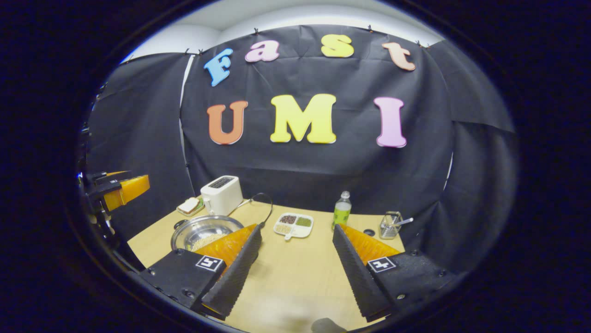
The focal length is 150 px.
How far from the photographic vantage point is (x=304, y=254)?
45.3 cm

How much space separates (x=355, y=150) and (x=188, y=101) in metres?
1.188

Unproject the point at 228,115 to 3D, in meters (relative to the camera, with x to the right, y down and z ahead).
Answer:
(-0.410, -0.373, 0.775)

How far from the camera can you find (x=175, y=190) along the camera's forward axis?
76.3cm

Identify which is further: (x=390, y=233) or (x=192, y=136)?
(x=192, y=136)

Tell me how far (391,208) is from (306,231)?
0.574 metres

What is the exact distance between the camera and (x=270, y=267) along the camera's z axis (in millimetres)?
386

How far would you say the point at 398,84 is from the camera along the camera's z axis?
541mm

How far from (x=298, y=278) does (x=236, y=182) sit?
23.59 inches

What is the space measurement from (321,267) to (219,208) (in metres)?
0.521

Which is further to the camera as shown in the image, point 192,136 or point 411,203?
point 192,136

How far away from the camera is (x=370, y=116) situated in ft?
2.132

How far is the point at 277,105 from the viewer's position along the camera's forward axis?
2.436 feet

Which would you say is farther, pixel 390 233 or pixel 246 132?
pixel 246 132

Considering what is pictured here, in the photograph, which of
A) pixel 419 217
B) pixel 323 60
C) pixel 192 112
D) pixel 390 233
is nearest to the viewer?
pixel 390 233

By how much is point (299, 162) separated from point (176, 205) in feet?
2.984

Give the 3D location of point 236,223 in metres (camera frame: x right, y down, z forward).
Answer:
(-0.224, 0.223, 0.490)

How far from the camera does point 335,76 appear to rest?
638mm

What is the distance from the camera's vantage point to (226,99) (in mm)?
750

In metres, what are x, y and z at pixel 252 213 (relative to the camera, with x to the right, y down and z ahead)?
(-0.219, 0.245, 0.692)

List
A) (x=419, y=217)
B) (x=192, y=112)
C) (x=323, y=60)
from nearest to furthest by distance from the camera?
1. (x=323, y=60)
2. (x=419, y=217)
3. (x=192, y=112)

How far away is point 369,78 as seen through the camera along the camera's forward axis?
0.587m

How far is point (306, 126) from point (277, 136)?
169 millimetres
